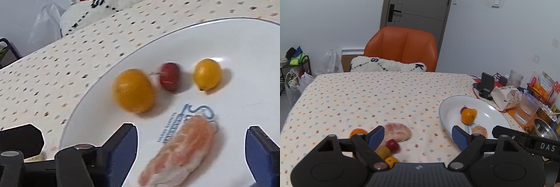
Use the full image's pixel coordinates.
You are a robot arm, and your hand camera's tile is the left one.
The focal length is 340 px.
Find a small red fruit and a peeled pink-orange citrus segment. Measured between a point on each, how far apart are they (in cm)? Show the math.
Small red fruit: pixel (169, 77), depth: about 30.2 cm
Peeled pink-orange citrus segment: pixel (177, 164), depth: about 21.4 cm
Offset in the image plane: about 5.2 cm
Depth offset = 30.2 - 21.4 = 8.8 cm
Total distance = sqrt(offset in the image plane^2 + depth offset^2) = sqrt(5.2^2 + 8.8^2) = 10.2 cm
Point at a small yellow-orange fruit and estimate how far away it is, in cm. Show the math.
Position in the image: (207, 74)
Opposite edges: (200, 61), (214, 89)
Size in pixels = sqrt((214 - 200)^2 + (89 - 61)^2) = 31 px
Actual size: about 2.7 cm
Distance from the camera = focal length * actual size / size in pixels = 340 * 2.7 / 31 = 29.6 cm
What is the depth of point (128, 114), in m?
0.307
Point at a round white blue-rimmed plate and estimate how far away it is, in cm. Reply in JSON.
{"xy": [274, 45], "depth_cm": 26.9}
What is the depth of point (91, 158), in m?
0.099
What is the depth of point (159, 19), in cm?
48.3
